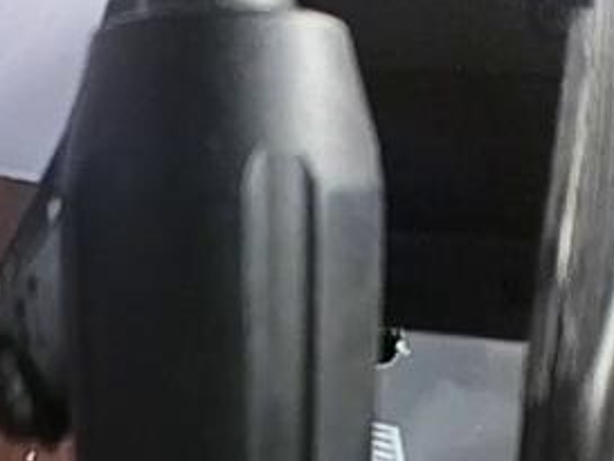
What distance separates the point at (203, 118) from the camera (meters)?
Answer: 0.048 meters
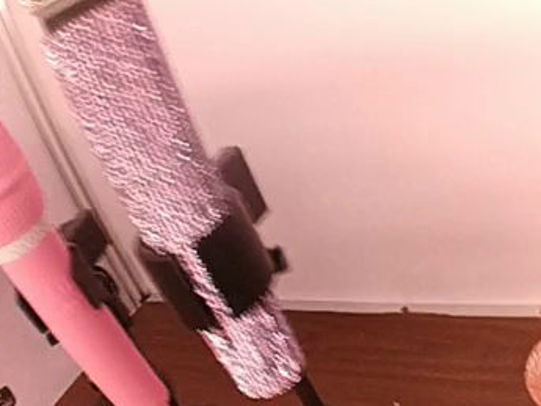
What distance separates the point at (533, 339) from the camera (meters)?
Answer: 0.487 meters
